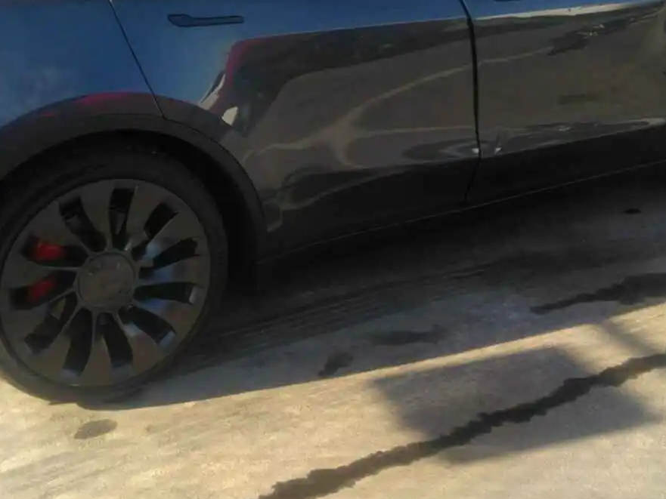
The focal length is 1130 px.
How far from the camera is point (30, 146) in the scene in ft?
9.11

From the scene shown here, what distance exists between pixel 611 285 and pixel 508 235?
0.51m

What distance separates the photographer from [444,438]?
3046mm

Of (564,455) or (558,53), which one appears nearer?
(564,455)

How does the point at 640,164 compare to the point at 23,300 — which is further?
the point at 640,164

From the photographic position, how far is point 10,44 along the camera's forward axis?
2731 millimetres

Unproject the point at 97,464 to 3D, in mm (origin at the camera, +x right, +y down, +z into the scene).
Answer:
(-607, 551, 2943)

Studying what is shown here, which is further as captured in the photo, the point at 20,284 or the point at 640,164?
the point at 640,164

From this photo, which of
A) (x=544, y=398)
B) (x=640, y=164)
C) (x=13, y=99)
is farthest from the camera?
(x=640, y=164)

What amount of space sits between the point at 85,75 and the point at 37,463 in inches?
39.7

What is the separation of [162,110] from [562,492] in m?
1.39

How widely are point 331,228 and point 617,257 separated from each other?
47.4 inches

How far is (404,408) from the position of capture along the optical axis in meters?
3.18

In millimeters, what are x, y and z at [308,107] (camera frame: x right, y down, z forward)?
(-71, -405, 3204)

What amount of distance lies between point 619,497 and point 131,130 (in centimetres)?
152

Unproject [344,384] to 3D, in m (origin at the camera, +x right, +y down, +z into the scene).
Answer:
(0.03, 0.39, 3.30)

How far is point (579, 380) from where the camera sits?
330 centimetres

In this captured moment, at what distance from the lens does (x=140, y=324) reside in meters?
3.18

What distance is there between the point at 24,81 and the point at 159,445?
1.02 m

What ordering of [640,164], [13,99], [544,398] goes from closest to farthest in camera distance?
[13,99]
[544,398]
[640,164]

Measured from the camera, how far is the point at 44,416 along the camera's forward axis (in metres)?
3.15

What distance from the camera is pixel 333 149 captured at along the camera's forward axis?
10.8 feet

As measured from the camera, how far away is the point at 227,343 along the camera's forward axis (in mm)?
3531
